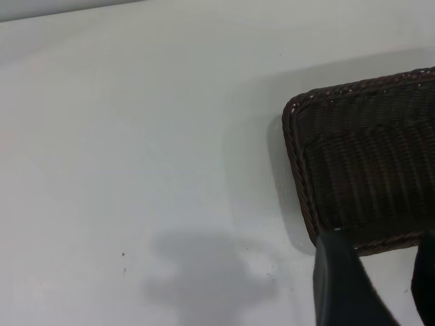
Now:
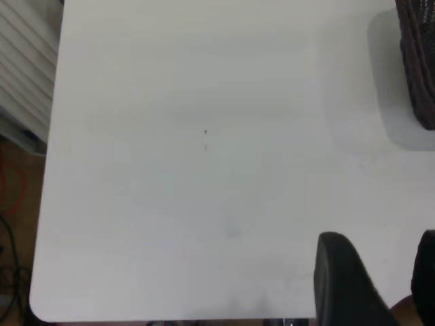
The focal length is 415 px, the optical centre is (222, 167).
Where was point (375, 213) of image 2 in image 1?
out of view
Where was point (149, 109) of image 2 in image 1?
[63, 238]
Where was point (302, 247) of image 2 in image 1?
out of view
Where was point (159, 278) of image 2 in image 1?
out of view
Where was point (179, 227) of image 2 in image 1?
out of view
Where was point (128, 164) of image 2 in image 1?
[48, 300]
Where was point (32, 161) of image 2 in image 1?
out of view
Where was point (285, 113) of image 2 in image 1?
[197, 231]
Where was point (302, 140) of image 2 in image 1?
[215, 258]
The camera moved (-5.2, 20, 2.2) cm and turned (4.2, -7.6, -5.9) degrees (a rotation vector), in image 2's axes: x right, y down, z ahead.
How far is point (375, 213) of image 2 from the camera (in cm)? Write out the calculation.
Match in image 1: out of view, so can't triangulate
Depth ~ 48.6 cm
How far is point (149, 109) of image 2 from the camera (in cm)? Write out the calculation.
Match in image 1: (63, 238)
Lens distortion: small
Corrected for the turn = (63, 238) rotated by (-4.2, 7.6, 5.9) degrees = (114, 253)
Shift in y = 253 - 109 = 144 px
Pixels from centre = 253 - 167 = 86 px
Depth = (focal length * move down - pixels from centre * move ahead) / shift = (415 * 20 - 86 * 2.2) / 144 = (8300 - 189.2) / 144 = 8110.8 / 144 = 56.3 cm
